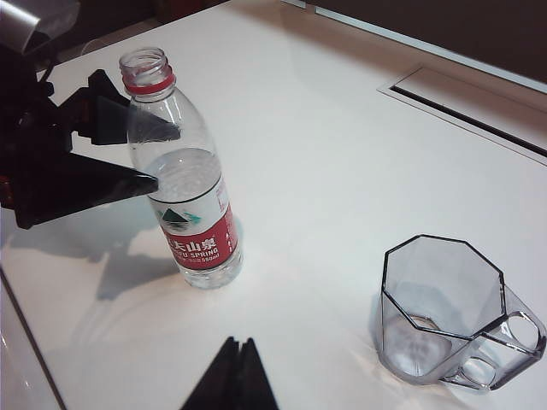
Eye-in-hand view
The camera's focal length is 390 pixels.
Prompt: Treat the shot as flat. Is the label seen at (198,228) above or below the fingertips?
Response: above

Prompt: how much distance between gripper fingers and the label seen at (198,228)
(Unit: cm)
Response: 21.8

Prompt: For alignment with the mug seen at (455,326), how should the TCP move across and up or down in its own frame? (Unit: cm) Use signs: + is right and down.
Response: (14.8, 16.8)

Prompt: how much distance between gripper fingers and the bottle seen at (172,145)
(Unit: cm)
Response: 18.7

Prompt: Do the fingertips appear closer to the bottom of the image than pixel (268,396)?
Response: no

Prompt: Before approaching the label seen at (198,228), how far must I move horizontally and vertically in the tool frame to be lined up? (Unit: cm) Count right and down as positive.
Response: (-5.8, 9.5)

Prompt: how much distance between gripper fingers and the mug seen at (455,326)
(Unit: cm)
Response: 27.4

